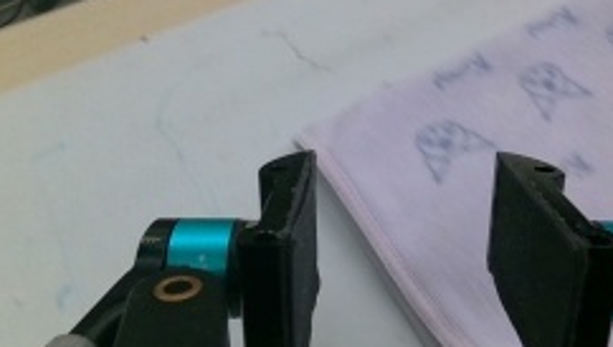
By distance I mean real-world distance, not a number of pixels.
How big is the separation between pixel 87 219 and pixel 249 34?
4.50 inches

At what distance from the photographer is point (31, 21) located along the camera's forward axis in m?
0.305

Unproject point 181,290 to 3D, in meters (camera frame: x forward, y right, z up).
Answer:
(0.073, -0.016, -0.015)

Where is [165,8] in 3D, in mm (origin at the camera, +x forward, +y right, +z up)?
(291, -72, 86)

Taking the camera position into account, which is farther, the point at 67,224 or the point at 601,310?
the point at 67,224

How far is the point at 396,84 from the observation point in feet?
0.782

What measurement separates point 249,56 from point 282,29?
0.079 feet

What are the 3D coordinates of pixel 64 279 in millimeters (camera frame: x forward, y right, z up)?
(198, -84, -37)

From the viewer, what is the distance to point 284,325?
8.0 cm

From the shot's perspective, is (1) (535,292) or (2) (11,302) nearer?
(1) (535,292)

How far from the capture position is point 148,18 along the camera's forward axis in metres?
0.287

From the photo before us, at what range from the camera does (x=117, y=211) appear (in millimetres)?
212

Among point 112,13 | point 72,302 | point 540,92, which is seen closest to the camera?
point 72,302

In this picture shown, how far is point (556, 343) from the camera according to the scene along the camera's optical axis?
7.7 centimetres

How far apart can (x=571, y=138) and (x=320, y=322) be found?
125 millimetres

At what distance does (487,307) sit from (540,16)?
0.509 ft

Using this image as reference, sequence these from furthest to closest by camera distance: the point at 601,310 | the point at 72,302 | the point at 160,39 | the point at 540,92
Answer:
the point at 160,39, the point at 540,92, the point at 72,302, the point at 601,310

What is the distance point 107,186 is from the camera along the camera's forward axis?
220mm

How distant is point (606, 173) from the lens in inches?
7.95

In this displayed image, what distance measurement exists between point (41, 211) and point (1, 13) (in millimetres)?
1311

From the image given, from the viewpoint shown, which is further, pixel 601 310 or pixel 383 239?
pixel 383 239

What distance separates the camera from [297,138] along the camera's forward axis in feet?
0.739

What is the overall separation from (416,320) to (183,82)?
147 mm
